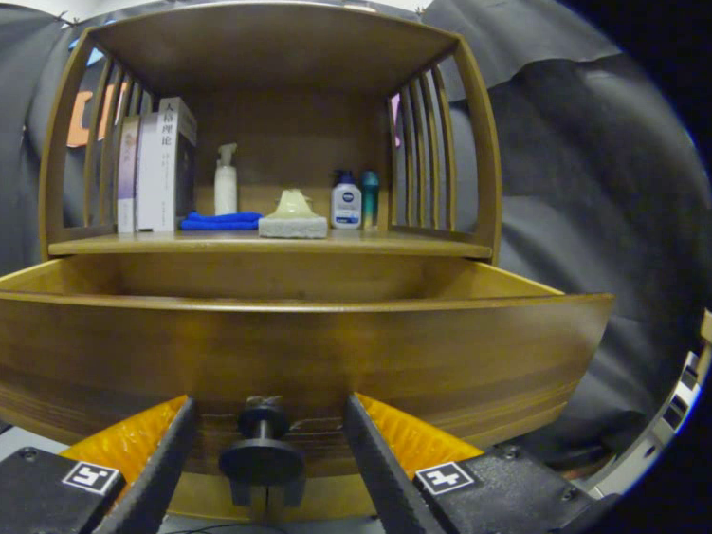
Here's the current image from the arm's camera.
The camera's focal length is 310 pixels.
Question: Tell me the distance from the camera to pixel (x=83, y=473).
Answer: 4.1 centimetres

Question: What's the depth of pixel (x=216, y=157) in this frame?
Answer: 56.1 centimetres

Question: camera to pixel (x=335, y=331) distance pls
Answer: 13.8 centimetres

Question: depth from camera for pixel (x=150, y=283)
Answer: 32.9 centimetres

Question: Depth of pixel (x=273, y=336) from the viewer?
Answer: 13.1 centimetres

